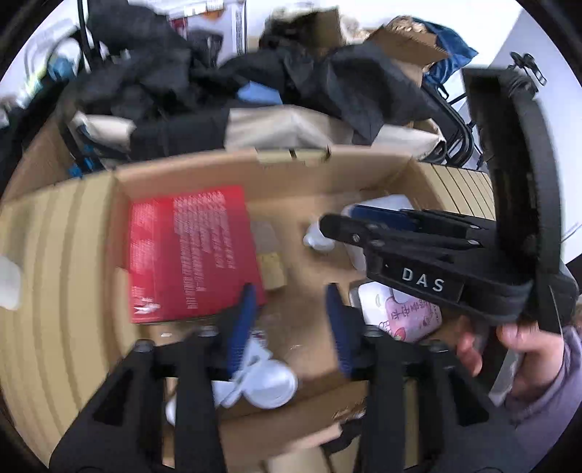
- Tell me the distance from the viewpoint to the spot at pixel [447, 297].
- approximately 2.9 in
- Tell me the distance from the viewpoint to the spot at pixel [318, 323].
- approximately 7.4 in
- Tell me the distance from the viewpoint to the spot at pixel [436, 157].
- approximately 16.4 in
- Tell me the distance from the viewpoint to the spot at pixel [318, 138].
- approximately 12.7 in
